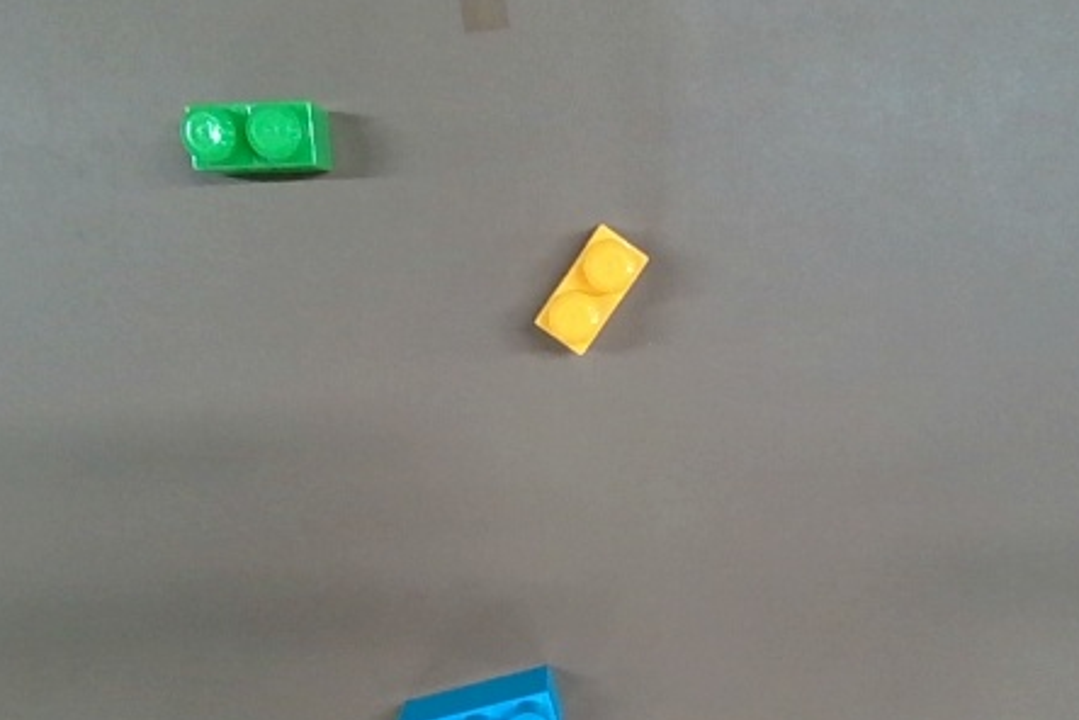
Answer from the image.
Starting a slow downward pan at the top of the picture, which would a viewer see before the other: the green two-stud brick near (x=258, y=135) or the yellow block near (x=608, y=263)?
The green two-stud brick.
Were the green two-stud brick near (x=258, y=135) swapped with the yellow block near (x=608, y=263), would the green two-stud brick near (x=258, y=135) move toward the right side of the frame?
Yes.
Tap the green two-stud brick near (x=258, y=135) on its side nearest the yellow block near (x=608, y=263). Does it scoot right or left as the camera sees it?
Left.
